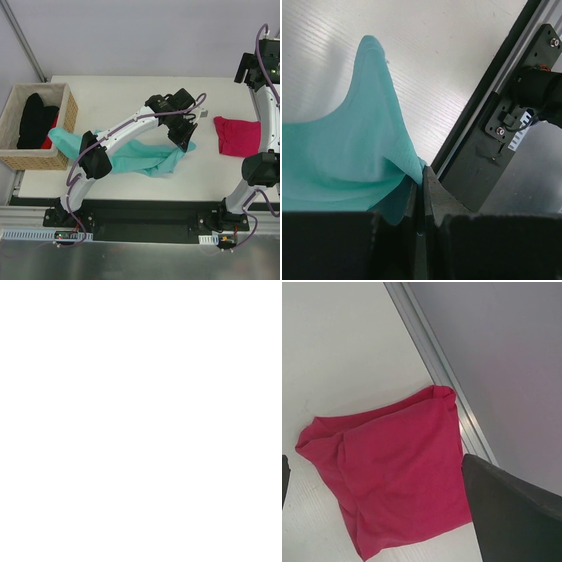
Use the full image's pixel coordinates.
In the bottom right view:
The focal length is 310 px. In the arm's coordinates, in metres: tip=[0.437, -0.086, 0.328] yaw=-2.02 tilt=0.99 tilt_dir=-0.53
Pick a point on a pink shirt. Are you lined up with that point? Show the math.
Pink shirt: at (396, 477)
Spot straight below the gripper: (353, 460)
Error right in the picture ≈ 0.058 m
Error up in the picture ≈ -0.023 m
Picture right, in the arm's axes = (cos(yaw), sin(yaw)) = (cos(-2.02), sin(-2.02)) = (-0.434, -0.901)
Picture up, in the arm's axes = (-sin(yaw), cos(yaw)) = (0.901, -0.434)
Move = error right × picture right + error up × picture up = 0.058 × (-0.434, -0.901) + (-0.023) × (0.901, -0.434) = (-0.046, -0.042) m
Goal = tip + move = (0.437, -0.086) + (-0.046, -0.042) = (0.391, -0.128) m
Distance to move = √((-0.046)² + (-0.042)²) = 0.062 m
Lined up (within 0.02 m)? 0.062 ≥ 0.02, so no
